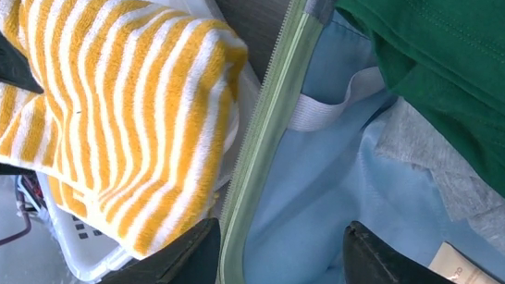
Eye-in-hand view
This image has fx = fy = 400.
Operator: Would swinging the camera left bring the yellow-striped cloth at (137, 64) closer to the middle of the image?
Robot: yes
Operator: If the yellow-striped cloth at (137, 64) were pushed to the left in the image, would it end up nearer the photo's centre?
Robot: no
Operator: Which way must the camera pan, right or left, for the grey garment at (412, 142) to arrive at the middle of the frame?
Robot: right
